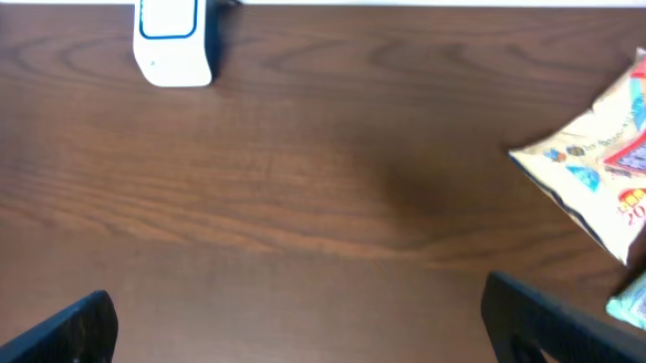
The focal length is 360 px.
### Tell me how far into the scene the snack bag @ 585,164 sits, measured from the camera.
33.4 cm

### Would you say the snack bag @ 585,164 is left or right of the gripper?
Right

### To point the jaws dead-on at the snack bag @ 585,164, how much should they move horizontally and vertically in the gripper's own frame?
27.7 cm right and 5.1 cm down

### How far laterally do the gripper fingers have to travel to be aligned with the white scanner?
14.1 cm left

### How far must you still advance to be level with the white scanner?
39.3 cm

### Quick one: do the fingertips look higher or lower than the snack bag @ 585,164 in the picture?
Lower

